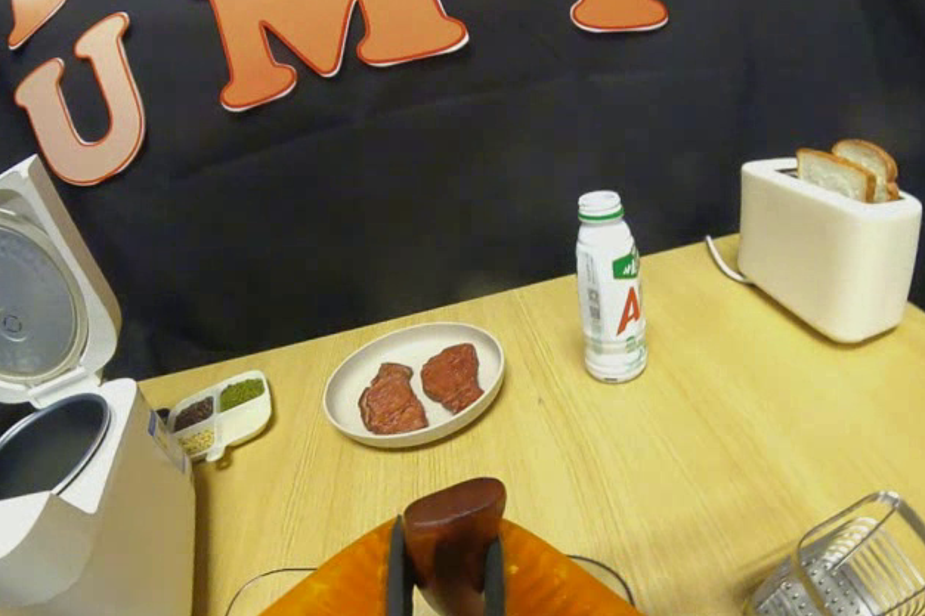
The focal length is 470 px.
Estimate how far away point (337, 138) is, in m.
0.605
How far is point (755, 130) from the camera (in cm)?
60.4
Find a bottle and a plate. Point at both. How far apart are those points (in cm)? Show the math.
Bottle: at (609, 256), depth: about 37.6 cm
Plate: at (412, 344), depth: about 58.4 cm
Offset across the image: about 20.2 cm
Depth offset = 58.4 - 37.6 = 20.8 cm
Total distance = sqrt(offset across the image^2 + depth offset^2) = sqrt(20.2^2 + 20.8^2) = 29.0 cm
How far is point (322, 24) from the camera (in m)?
0.515
